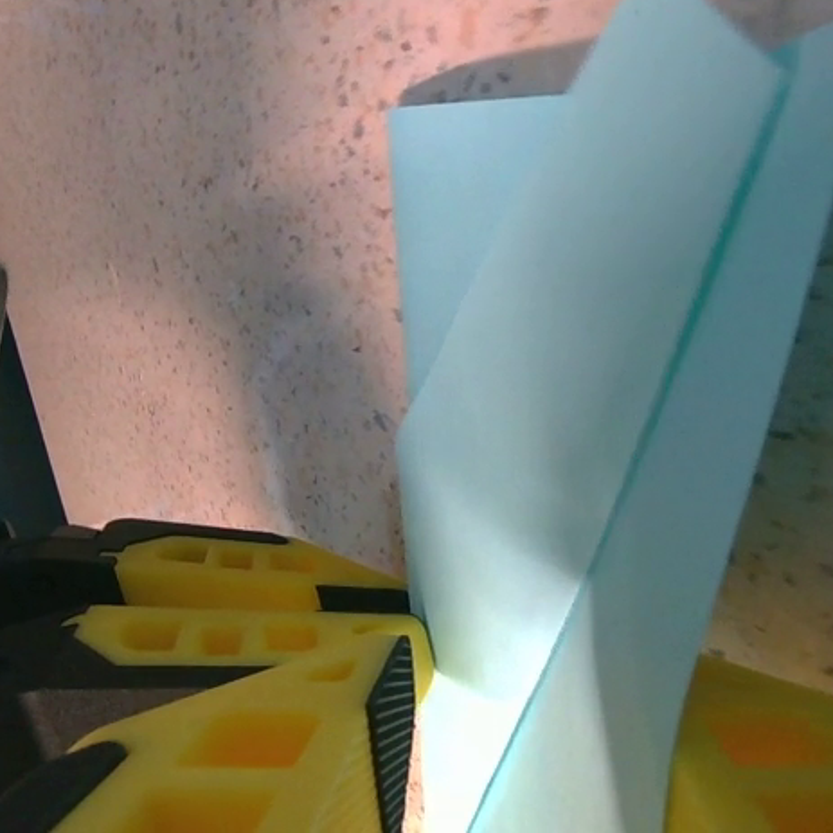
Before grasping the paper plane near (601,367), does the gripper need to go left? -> Nope.
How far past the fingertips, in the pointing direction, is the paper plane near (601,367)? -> Around 14 millimetres.
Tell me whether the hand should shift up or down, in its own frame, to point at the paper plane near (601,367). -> Up.
